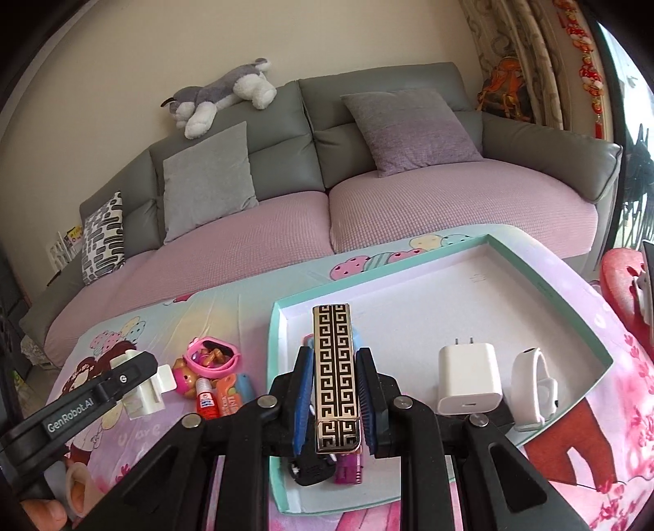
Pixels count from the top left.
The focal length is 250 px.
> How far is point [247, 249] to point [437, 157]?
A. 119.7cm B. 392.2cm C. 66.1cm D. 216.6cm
C. 66.1cm
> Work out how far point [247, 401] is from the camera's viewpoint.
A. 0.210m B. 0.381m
A. 0.210m
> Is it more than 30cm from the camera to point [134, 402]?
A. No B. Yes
A. No
